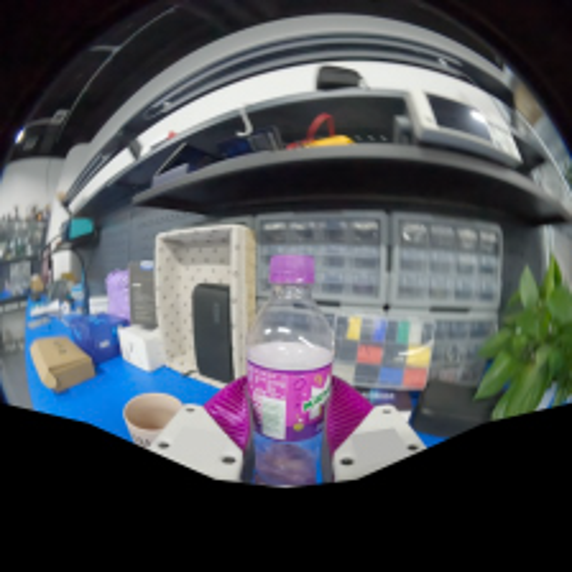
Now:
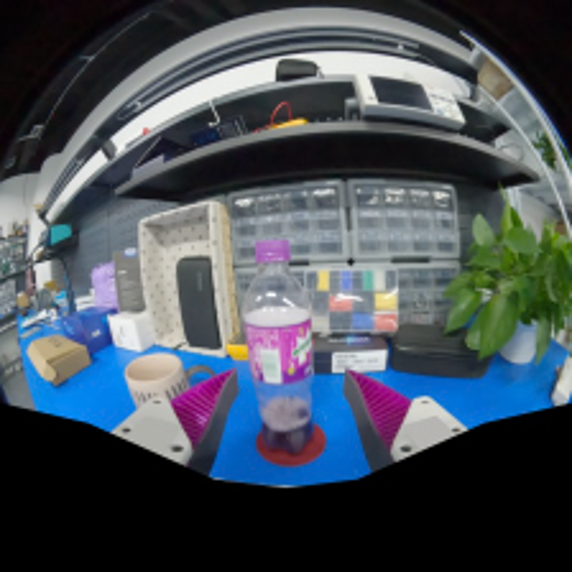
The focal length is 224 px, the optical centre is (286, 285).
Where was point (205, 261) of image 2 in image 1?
[224, 292]
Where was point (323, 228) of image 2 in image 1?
[359, 267]
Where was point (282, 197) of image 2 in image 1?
[317, 226]
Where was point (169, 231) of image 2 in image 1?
[190, 248]
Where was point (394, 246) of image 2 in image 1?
[435, 293]
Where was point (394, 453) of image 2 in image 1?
on the gripper
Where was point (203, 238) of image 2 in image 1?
[224, 263]
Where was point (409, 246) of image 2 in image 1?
[450, 294]
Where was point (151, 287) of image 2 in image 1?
[166, 306]
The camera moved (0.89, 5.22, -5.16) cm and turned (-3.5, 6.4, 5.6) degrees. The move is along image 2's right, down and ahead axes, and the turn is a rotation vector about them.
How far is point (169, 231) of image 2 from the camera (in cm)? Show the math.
Same point in image 1: (190, 248)
Lens distortion: too large to triangulate
Depth by eye ~ 54.2 cm
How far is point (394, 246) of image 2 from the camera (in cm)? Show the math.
Same point in image 1: (435, 293)
Lens distortion: too large to triangulate
Depth by eye ~ 44.3 cm
